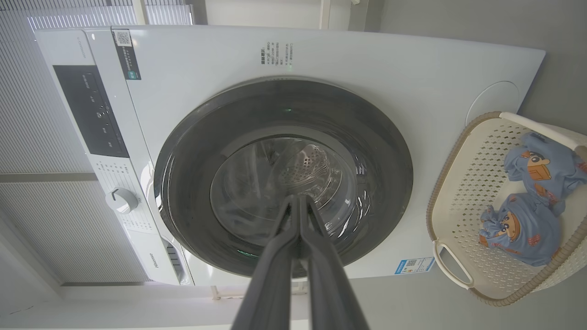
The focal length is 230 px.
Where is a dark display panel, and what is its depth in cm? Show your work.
Position in the image: (89, 110)
Opposite edges: (74, 65), (107, 155)
Size in the image = sqrt((107 - 74)^2 + (155 - 65)^2) = 96 px
Actual size ≈ 14.9 cm
Depth = focal length * actual size / size in the image = 230 * 14.9 / 96 = 35.7 cm
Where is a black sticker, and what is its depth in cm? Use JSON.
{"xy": [126, 53], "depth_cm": 31.1}
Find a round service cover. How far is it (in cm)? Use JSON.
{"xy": [492, 103], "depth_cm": 39.5}
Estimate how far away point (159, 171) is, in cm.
36.4
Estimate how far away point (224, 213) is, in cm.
48.3
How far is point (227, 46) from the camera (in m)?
0.322
